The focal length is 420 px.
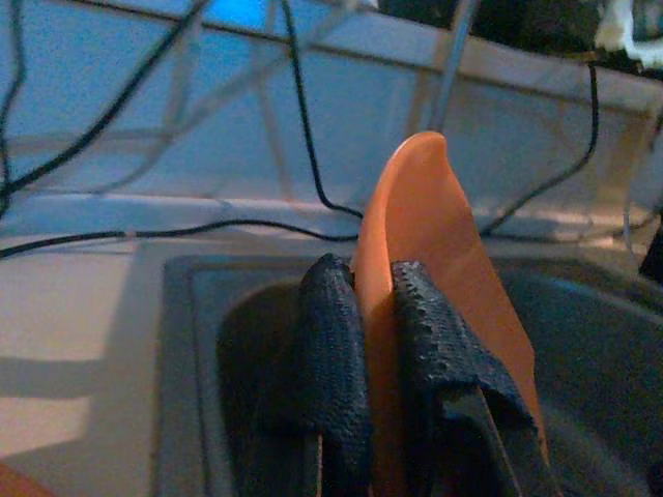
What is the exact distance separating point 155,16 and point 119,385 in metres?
0.28

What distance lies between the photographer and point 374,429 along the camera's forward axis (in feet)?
0.21

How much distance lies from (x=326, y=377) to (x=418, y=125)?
1.425 ft

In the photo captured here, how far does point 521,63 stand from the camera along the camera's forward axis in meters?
0.45

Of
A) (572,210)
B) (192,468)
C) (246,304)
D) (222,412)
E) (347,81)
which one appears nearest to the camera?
(192,468)

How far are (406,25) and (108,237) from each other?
339 millimetres

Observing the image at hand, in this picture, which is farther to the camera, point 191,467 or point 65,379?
point 65,379

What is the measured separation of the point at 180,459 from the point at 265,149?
304mm

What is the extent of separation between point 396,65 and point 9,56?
1.069 feet

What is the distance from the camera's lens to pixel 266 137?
416mm

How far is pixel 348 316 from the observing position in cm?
6.9

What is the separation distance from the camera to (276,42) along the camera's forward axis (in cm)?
37.4

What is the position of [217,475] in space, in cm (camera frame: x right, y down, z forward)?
(-5.4, 10.2, 18.9)

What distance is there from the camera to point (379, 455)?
0.07m

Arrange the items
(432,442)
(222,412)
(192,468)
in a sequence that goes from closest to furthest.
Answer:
(432,442) < (192,468) < (222,412)

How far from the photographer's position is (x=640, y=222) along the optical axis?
0.66 metres

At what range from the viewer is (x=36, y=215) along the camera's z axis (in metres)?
0.37

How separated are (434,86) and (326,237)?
0.647 feet

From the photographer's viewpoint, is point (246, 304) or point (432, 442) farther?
point (246, 304)

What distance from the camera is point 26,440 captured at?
191mm

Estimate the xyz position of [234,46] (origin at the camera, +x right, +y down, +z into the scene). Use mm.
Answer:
(-89, -180, 364)

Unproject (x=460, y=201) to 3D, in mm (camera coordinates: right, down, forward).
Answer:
(51, -20, 173)

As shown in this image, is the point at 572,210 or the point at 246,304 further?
the point at 572,210
